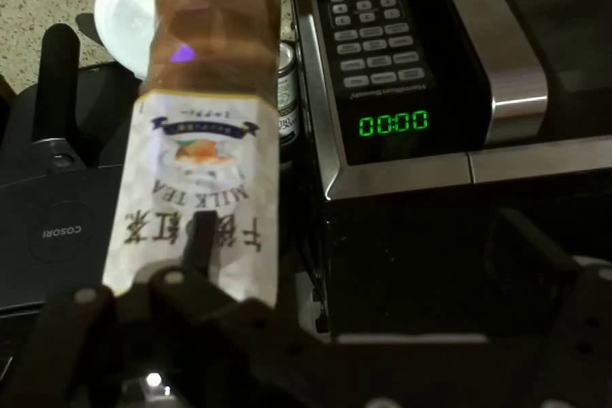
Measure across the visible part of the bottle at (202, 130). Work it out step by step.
Physical size ~ 5.4 cm
Opposite edges: (131, 126), (278, 136)
Size in pixels = sqrt((278 - 131)**2 + (136 - 126)**2) = 147 px
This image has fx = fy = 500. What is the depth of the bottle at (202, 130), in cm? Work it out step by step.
Distance = focal length * physical size / size in pixels = 500 * 5.4 / 147 = 18.4 cm
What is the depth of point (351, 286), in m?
0.405
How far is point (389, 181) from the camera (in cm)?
30.3
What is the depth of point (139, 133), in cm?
17.9
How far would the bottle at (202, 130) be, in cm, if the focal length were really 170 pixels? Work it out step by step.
Distance = focal length * physical size / size in pixels = 170 * 5.4 / 147 = 6.2 cm
